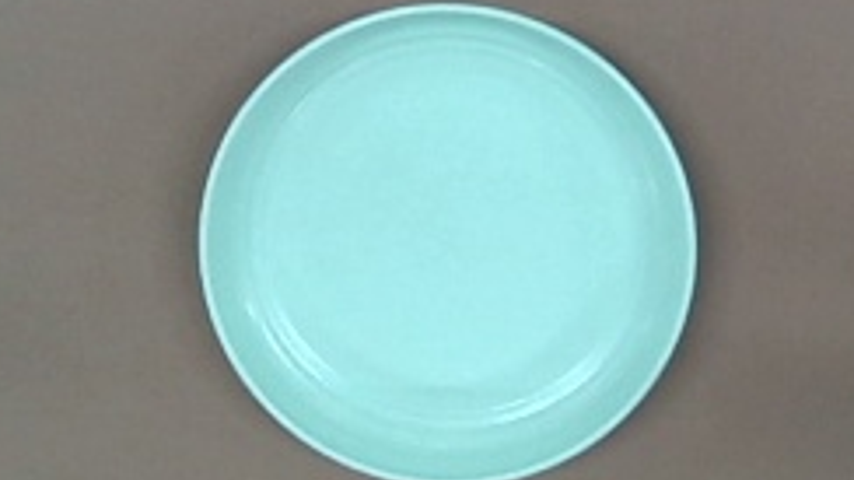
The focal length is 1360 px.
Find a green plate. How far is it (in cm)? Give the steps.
Location: (453, 243)
Endpoints: (197, 247), (698, 247)
Span in the image = 698 - 197 = 501 px
Actual span ≈ 20.0 cm
Depth = focal length · actual span / span in the image = 1360 · 20.0 / 501 = 54.3 cm
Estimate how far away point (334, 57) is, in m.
0.539
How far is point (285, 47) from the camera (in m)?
0.556
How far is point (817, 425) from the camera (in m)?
0.569
